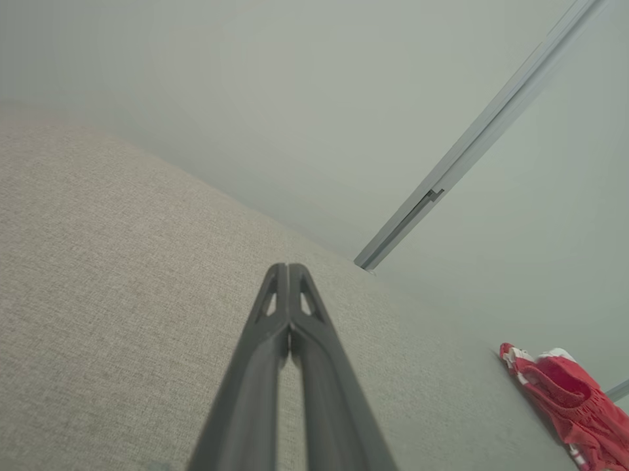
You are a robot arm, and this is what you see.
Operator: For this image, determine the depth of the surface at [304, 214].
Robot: ~0.751 m
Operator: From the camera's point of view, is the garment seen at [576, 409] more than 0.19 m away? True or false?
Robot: true
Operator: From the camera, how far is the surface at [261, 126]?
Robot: ~0.657 m
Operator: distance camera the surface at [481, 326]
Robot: ~0.928 m
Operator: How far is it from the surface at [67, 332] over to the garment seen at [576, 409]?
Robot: ~0.542 m
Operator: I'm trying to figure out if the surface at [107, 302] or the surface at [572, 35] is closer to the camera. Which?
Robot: the surface at [107, 302]
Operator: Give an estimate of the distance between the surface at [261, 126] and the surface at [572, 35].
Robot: ~0.609 m
